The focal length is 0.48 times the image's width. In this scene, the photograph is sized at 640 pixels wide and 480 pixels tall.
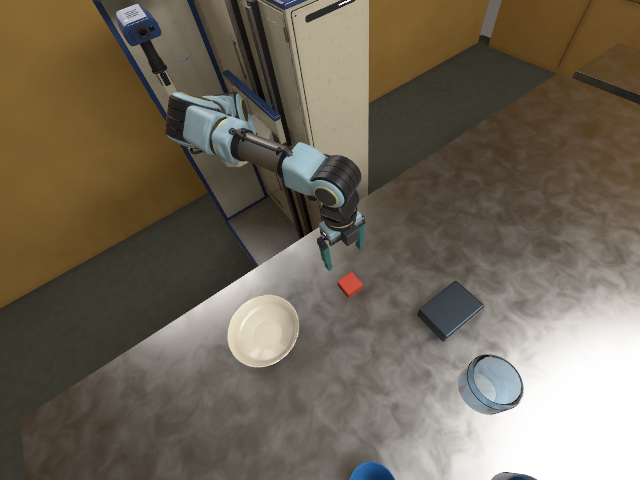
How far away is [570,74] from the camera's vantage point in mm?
2702

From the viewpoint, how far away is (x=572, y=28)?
8.276 feet

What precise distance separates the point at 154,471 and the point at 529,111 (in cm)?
156.1

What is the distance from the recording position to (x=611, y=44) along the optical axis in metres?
2.383

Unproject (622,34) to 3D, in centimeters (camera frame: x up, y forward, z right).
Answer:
(147.9, 230.4, 217.7)

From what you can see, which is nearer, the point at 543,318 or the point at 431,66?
the point at 543,318

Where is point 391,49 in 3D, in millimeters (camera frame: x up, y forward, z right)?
(1560, 2622, 586)

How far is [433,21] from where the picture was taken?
2688 millimetres

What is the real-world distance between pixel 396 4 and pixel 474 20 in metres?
1.095

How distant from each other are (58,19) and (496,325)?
2075 mm

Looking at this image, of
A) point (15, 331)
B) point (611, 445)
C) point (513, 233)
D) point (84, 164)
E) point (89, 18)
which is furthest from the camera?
point (15, 331)

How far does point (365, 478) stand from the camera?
622mm

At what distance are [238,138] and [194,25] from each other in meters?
1.052

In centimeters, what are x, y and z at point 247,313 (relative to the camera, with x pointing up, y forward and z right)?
(-19.3, 84.1, -19.0)

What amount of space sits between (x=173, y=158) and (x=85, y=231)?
29.67 inches

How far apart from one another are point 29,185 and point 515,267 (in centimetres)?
233.7

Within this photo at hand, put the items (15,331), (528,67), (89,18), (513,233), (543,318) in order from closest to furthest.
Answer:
(543,318)
(513,233)
(89,18)
(15,331)
(528,67)

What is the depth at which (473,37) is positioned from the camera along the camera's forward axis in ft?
10.236

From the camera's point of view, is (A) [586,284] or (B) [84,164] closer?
(A) [586,284]

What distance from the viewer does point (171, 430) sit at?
0.730 metres

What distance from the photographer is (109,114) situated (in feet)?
5.788

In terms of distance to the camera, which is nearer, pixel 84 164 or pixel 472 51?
pixel 84 164

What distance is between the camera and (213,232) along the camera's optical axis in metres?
2.267
